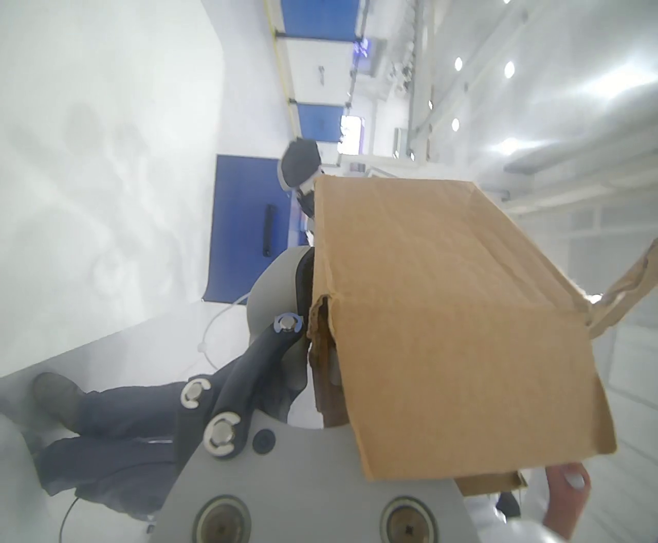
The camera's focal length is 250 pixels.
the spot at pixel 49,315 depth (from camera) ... 23 cm
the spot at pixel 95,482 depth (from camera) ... 62 cm
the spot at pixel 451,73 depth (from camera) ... 484 cm
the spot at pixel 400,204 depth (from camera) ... 11 cm
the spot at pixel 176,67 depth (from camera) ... 39 cm
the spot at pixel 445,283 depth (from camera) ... 7 cm
